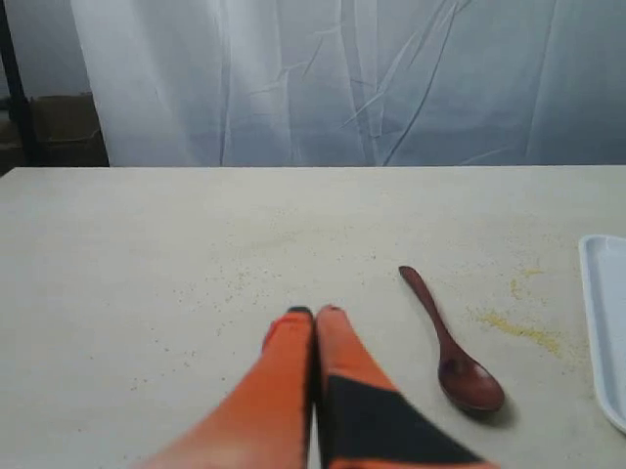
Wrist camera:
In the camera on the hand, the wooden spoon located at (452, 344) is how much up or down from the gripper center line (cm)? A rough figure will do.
down: 15
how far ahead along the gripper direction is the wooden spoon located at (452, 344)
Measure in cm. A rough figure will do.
21
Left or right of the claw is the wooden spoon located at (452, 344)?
right
